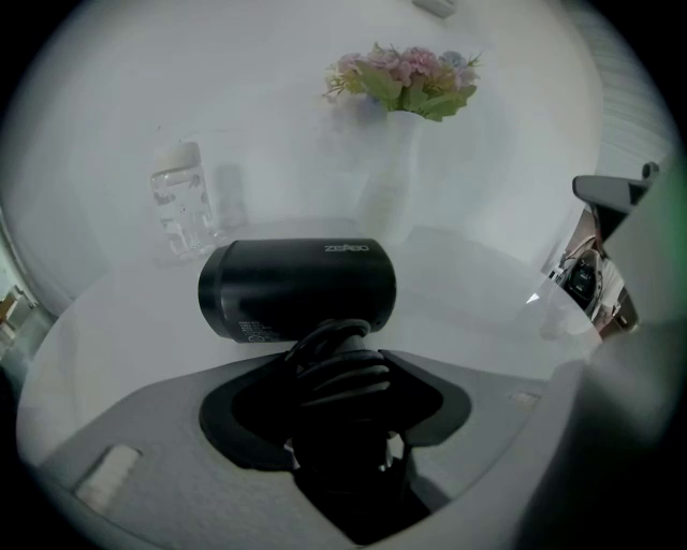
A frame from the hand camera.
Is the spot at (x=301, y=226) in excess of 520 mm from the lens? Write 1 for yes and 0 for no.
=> 0
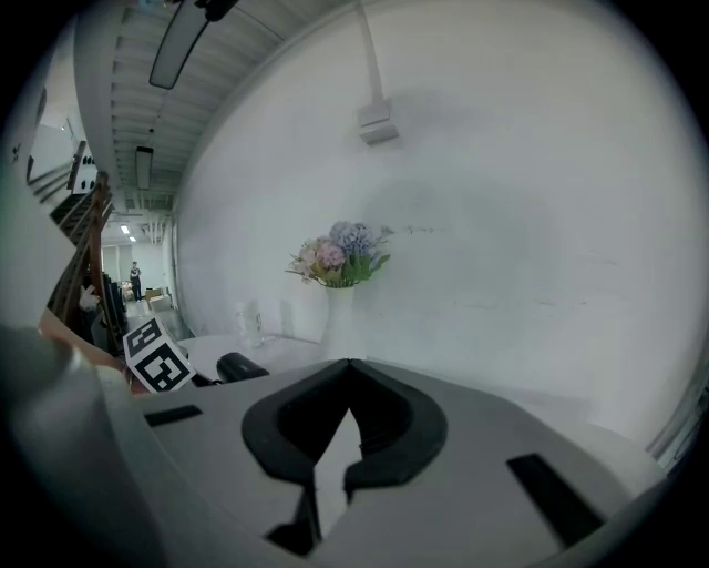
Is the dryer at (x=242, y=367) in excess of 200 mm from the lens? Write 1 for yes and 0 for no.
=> 1
